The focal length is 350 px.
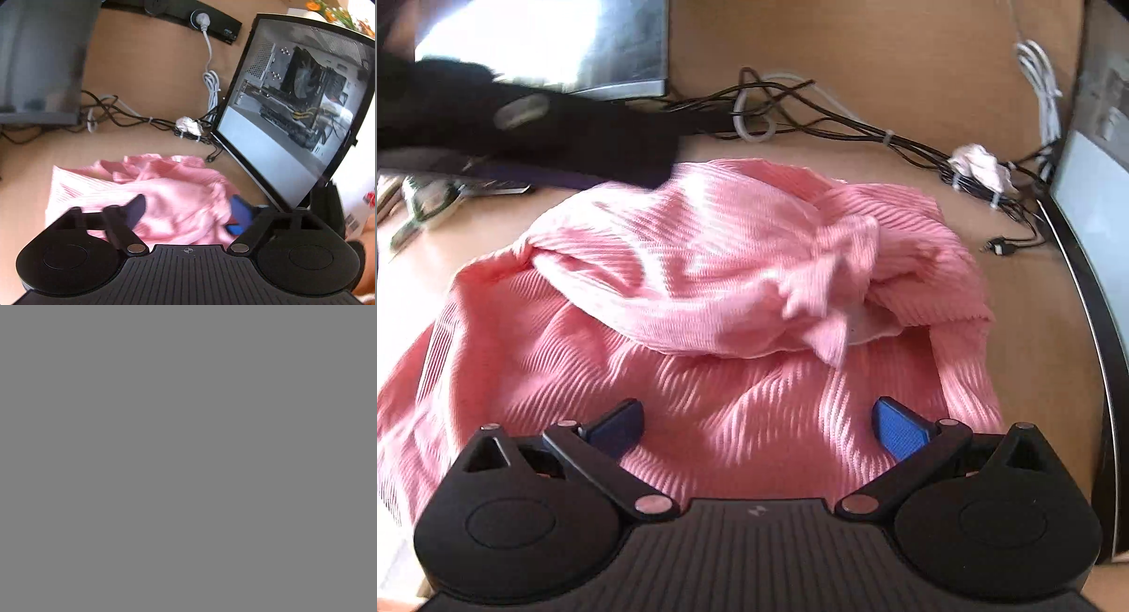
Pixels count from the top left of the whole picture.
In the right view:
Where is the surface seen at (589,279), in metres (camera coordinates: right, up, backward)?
(-0.077, 0.019, -0.142)

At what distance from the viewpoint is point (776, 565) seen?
0.139 ft

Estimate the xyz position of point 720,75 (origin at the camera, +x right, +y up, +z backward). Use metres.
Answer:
(-0.056, 0.329, -0.378)

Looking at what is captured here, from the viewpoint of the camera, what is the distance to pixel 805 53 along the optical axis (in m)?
0.321

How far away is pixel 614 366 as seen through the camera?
0.432ft

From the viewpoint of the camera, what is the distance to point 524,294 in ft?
0.498

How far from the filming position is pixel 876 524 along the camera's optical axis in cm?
5.3

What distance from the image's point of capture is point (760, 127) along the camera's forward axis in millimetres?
387

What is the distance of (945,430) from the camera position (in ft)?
0.273

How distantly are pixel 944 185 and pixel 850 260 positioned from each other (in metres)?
0.273

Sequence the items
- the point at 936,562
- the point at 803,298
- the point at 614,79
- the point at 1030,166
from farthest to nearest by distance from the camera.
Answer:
1. the point at 1030,166
2. the point at 614,79
3. the point at 803,298
4. the point at 936,562

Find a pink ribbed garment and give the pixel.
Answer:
(706,292)

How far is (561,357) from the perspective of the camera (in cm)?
13.3

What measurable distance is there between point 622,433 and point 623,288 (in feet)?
0.209

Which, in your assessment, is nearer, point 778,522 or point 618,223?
point 778,522

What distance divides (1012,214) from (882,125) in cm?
18.4

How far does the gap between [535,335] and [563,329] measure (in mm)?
17

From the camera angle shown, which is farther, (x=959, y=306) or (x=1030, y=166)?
(x=1030, y=166)
